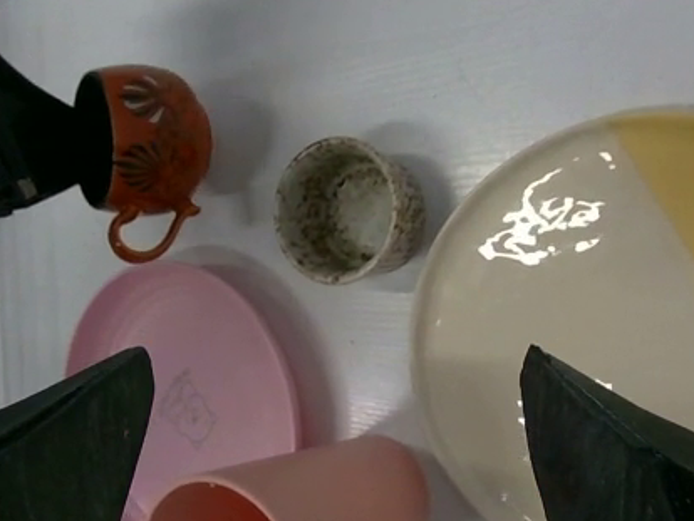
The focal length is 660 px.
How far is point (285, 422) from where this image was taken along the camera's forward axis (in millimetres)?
378

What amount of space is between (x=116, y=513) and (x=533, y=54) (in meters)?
0.271

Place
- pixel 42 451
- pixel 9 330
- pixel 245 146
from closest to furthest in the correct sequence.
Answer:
pixel 42 451 → pixel 245 146 → pixel 9 330

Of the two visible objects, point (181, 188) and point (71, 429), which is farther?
point (181, 188)

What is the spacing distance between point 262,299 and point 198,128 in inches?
4.14

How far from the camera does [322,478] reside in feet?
0.893

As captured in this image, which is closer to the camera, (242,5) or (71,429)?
(71,429)

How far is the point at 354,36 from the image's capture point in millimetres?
363

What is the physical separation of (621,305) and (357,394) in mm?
147

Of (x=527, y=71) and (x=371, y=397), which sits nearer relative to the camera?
(x=527, y=71)

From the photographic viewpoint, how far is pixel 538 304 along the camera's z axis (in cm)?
30.4

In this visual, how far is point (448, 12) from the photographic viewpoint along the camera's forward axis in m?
0.334

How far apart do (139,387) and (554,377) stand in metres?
0.086

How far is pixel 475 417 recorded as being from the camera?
31.9cm

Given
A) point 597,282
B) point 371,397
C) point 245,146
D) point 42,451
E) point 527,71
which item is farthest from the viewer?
point 245,146

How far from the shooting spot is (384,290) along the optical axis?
0.353 metres

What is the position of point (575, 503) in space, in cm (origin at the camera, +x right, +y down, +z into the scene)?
(3.9, 4.1, 10.9)

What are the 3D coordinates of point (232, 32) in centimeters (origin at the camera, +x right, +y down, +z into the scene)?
(-7.0, -14.0, 40.9)

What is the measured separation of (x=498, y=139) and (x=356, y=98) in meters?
0.086

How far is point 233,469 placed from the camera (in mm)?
258

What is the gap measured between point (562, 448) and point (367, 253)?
24.0 cm

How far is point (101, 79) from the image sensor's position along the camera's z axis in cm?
33.5

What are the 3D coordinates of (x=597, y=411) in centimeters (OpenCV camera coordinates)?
(3.9, 2.3, 10.1)
